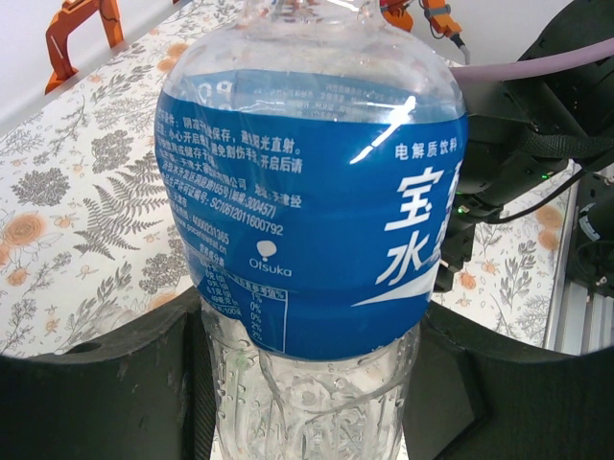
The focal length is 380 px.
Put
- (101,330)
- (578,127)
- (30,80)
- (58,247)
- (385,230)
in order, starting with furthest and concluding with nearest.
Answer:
(30,80) > (58,247) > (101,330) > (578,127) > (385,230)

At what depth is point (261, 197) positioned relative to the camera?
0.060 meters

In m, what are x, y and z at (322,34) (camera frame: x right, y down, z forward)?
(0.004, -0.036, 0.070)

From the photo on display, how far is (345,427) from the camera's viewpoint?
9.6 cm

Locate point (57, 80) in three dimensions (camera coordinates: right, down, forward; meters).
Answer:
(-0.368, -0.224, 0.555)

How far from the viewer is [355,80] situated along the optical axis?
6.1 centimetres

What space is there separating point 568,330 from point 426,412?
1.478 feet

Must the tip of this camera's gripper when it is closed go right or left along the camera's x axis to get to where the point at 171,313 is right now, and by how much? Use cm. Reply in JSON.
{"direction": "left", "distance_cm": 3.7}

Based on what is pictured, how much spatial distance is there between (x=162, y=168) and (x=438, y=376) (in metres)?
0.071

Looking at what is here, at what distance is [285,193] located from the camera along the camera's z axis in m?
0.058

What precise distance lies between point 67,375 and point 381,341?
0.054 metres

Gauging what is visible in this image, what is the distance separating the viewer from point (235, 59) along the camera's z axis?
0.215ft

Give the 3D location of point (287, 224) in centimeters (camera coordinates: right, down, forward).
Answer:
(-0.3, -0.1, 6.1)

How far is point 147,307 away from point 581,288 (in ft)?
1.698

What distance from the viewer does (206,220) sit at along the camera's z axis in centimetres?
6.9

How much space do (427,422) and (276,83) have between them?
0.082 metres

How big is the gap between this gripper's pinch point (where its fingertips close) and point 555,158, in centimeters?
18.2

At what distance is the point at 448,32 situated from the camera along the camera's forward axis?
70.4cm

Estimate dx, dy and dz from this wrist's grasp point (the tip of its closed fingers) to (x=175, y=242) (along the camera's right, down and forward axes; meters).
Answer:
(-0.149, -0.005, 0.284)

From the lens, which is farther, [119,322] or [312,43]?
[119,322]

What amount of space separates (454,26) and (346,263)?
78.8cm

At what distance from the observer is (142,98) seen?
541mm

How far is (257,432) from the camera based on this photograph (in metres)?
0.104

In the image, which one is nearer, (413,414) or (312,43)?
(312,43)

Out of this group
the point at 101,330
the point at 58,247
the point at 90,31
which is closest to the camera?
the point at 101,330

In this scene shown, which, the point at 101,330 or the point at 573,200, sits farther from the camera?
the point at 573,200

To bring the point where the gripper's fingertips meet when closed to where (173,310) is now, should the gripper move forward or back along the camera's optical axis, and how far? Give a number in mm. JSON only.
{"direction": "back", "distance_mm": 46}
